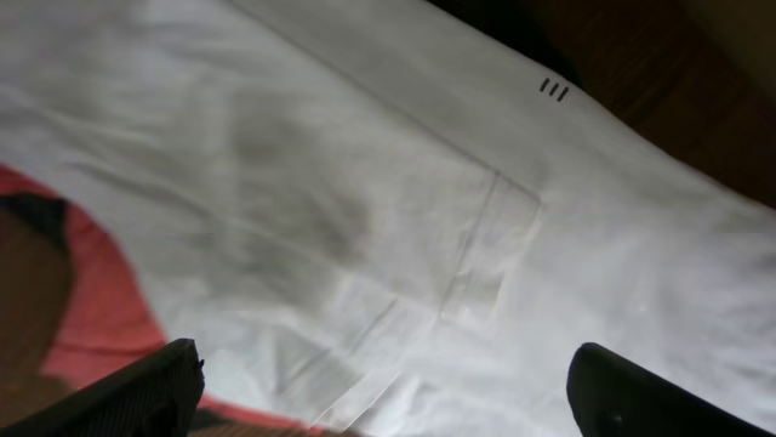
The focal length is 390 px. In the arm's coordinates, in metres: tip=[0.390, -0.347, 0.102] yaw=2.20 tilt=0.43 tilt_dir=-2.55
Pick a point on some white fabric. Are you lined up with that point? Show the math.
White fabric: at (394, 225)
Where the gripper would land: (381, 288)
Gap right in the picture ≈ 0.006 m
Gap up in the picture ≈ 0.032 m
Picture right, in the arm's axes = (cos(yaw), sin(yaw)) = (cos(2.20), sin(2.20)) = (-0.589, 0.808)
Picture up, in the arm's axes = (-sin(yaw), cos(yaw)) = (-0.808, -0.589)
Move = gap right × picture right + gap up × picture up = 0.006 × (-0.589, 0.808) + 0.032 × (-0.808, -0.589) = (-0.029, -0.014) m
Goal = tip + move = (0.390, -0.347) + (-0.029, -0.014) = (0.361, -0.361) m
Distance to move = √((-0.029)² + (-0.014)²) = 0.032 m
Lined up (within 0.02 m)? 0.032 ≥ 0.02, so no
